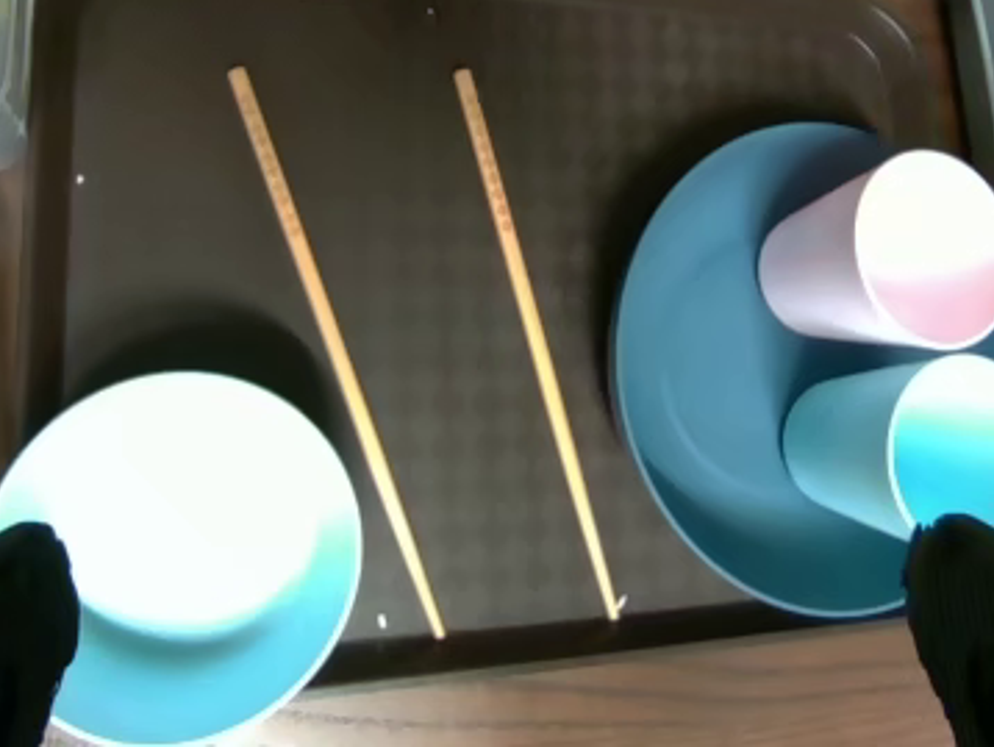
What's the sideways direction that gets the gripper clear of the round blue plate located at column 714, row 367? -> left
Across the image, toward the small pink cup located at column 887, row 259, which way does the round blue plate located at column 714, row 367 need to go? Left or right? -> right
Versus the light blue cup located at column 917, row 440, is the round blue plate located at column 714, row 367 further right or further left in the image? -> left
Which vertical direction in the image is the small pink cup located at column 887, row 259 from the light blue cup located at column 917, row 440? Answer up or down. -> up
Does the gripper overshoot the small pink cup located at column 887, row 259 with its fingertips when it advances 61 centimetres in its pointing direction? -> yes
